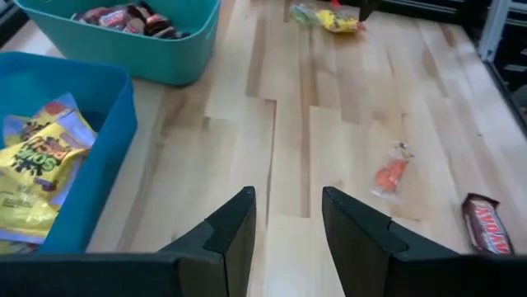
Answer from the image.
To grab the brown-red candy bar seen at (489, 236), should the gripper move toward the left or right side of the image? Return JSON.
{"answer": "right"}
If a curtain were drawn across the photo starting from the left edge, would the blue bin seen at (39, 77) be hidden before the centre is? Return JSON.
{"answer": "yes"}
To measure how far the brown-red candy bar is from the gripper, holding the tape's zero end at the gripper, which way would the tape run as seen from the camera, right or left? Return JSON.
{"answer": "right"}
